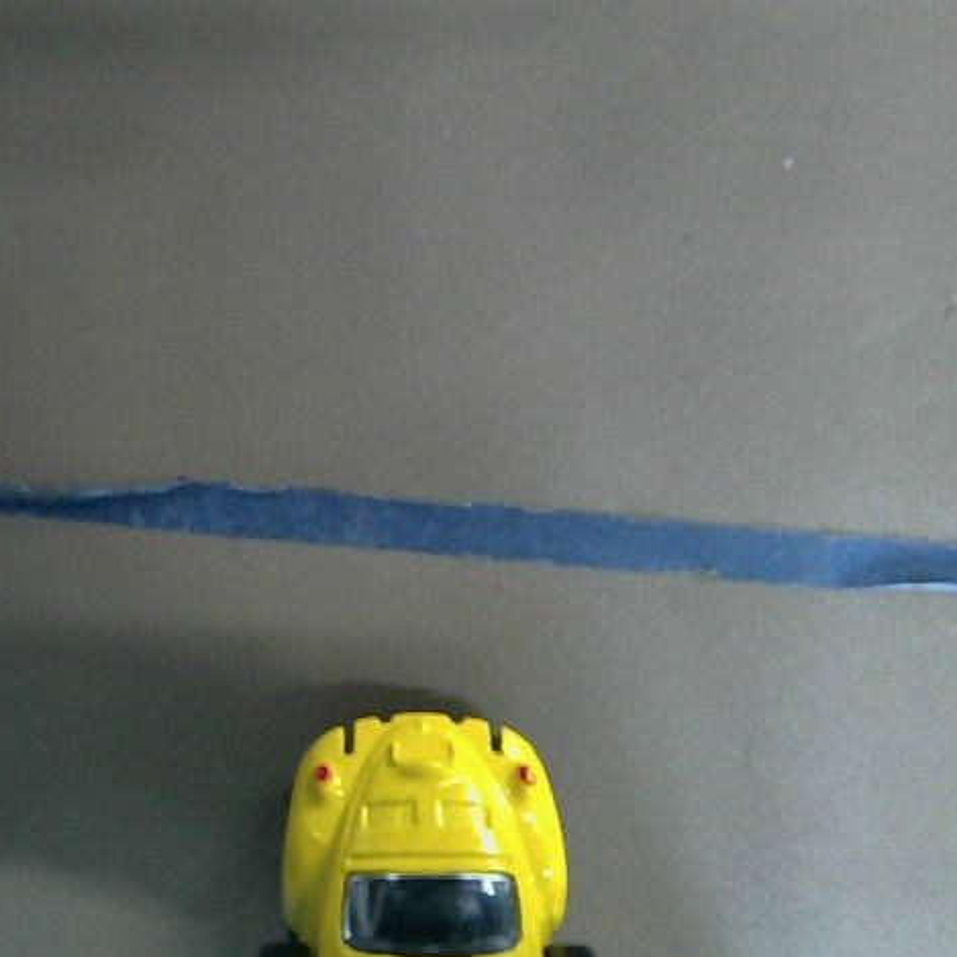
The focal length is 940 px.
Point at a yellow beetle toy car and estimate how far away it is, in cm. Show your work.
Pixel: (425, 862)
Edges: (286, 845), (564, 845)
Size in pixels = 564 - 286 = 278 px
Physical size ≈ 4.5 cm
Distance = focal length · physical size / size in pixels = 940 · 4.5 / 278 = 15.2 cm
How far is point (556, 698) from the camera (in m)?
0.172
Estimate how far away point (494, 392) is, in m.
0.164
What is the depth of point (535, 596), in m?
0.169
